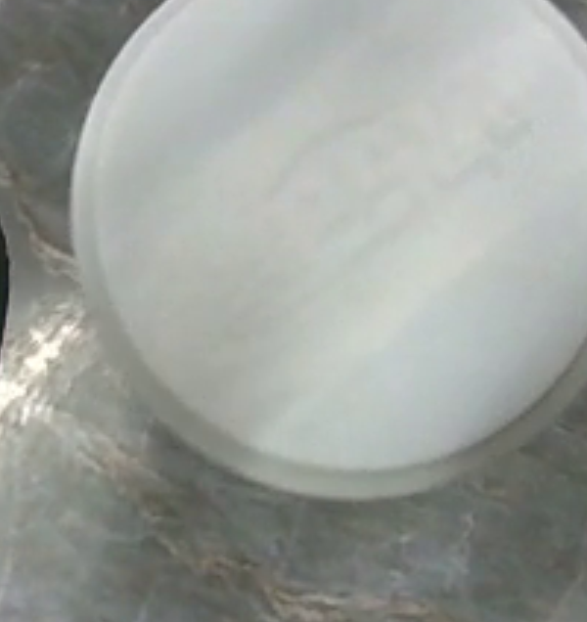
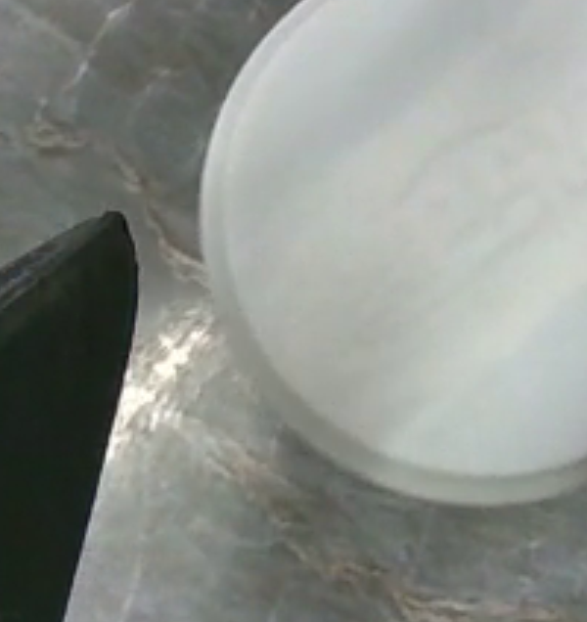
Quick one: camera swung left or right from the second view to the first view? right
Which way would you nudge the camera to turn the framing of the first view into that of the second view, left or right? left
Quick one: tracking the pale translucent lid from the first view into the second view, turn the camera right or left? right
